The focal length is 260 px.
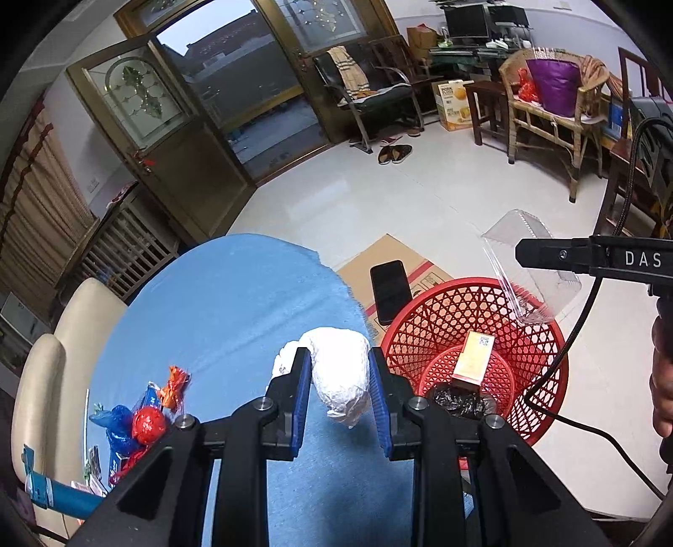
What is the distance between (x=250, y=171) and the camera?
2588mm

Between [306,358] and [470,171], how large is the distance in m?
1.715

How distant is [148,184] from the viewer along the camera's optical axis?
55.12 inches

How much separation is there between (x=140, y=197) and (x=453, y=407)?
2.423m

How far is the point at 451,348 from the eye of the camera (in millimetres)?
362

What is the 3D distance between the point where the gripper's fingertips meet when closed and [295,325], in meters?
0.208

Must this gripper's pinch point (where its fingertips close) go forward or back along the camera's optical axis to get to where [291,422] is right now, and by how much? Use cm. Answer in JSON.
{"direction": "back", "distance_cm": 5.9}

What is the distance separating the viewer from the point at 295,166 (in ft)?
8.131

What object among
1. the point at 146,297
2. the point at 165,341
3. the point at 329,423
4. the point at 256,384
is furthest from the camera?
the point at 146,297

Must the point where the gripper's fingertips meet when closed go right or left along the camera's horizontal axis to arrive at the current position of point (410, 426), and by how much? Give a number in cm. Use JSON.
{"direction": "right", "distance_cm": 2.4}

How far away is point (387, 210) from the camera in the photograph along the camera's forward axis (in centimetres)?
143.8

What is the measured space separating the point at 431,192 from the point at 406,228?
13.13 inches

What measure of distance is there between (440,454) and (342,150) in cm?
259.7

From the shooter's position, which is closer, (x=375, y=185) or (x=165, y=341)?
(x=165, y=341)

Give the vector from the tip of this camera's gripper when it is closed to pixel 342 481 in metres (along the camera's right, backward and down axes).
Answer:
(0.007, -0.064, 0.149)

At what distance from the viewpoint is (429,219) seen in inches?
49.71

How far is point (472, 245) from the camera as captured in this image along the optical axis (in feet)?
3.470

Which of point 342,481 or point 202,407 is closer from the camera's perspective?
point 342,481

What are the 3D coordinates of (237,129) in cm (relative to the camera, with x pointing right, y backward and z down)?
(-103.6, -220.7, -167.2)

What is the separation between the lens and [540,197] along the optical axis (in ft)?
3.332

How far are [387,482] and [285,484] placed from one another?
0.104 meters

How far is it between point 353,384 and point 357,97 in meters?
2.365

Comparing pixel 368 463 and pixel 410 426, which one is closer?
pixel 410 426

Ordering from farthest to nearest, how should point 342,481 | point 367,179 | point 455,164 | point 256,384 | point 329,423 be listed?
point 367,179 → point 455,164 → point 256,384 → point 329,423 → point 342,481

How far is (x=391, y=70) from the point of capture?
1.706m

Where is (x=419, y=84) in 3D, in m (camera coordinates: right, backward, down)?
(0.761, -1.697, -1.836)

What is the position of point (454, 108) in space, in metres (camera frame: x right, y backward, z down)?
(0.992, -1.581, -1.491)
